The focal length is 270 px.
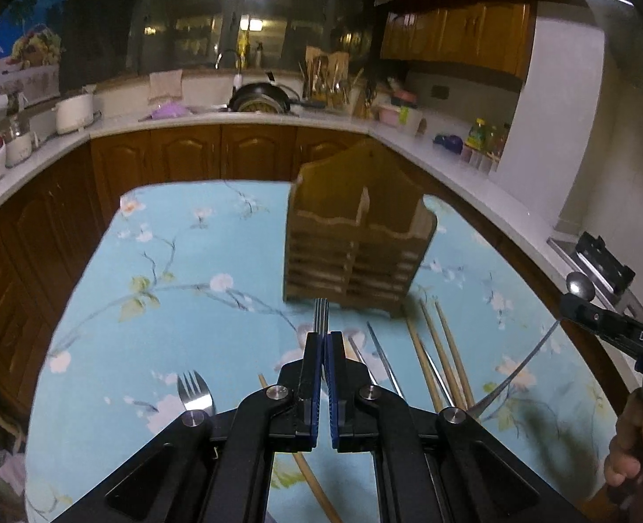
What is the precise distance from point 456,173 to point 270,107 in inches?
35.63

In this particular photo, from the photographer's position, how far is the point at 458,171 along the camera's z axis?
0.87 metres

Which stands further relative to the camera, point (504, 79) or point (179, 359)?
point (504, 79)

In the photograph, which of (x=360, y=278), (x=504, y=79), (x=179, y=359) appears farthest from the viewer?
(x=504, y=79)

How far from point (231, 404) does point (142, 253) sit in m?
0.27

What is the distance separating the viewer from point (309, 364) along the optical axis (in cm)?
10.1

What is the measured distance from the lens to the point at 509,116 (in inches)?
37.43

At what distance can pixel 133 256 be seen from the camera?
333 mm

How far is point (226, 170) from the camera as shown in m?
1.22

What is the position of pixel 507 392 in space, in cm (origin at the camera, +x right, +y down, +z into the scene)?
(22.7, 15.7, 24.7)

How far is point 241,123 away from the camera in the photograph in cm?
110.4

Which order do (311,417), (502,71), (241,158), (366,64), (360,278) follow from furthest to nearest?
(366,64)
(241,158)
(502,71)
(360,278)
(311,417)

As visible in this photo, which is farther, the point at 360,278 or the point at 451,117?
the point at 451,117

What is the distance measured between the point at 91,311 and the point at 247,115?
3.781 feet

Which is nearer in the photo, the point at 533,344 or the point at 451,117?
the point at 533,344

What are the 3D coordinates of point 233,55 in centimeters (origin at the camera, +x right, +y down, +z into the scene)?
(-53.9, -128.7, 127.5)

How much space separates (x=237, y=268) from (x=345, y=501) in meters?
0.30

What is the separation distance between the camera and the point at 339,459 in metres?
0.18

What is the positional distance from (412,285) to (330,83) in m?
1.47

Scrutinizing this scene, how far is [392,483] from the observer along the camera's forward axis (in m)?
0.04

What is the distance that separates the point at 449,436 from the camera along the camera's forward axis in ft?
0.19

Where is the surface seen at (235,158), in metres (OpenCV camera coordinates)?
(-0.410, -0.497, 1.201)

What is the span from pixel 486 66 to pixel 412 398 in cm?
121.2
